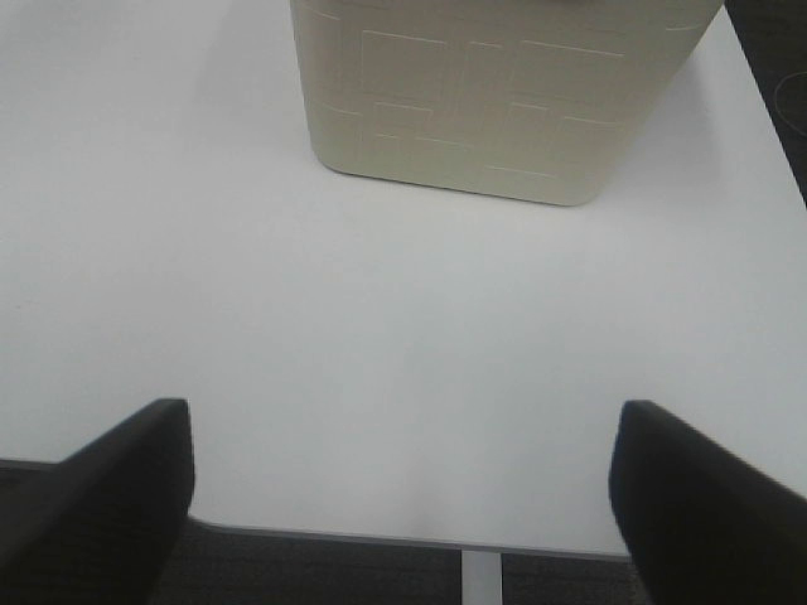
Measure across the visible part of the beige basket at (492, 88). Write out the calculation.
True span ~ 21.3 cm
Edges: (304, 103), (655, 103)
Apparent span = 655 - 304 = 351 px
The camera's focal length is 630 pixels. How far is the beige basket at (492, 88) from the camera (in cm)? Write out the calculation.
Distance from the camera = focal length * true span / apparent span = 630 * 21.3 / 351 = 38.2 cm
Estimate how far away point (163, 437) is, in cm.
10.4
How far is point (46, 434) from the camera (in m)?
0.346
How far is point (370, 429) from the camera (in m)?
0.362
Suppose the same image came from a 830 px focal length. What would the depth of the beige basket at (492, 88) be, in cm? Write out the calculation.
Distance from the camera = focal length * true span / apparent span = 830 * 21.3 / 351 = 50.4 cm
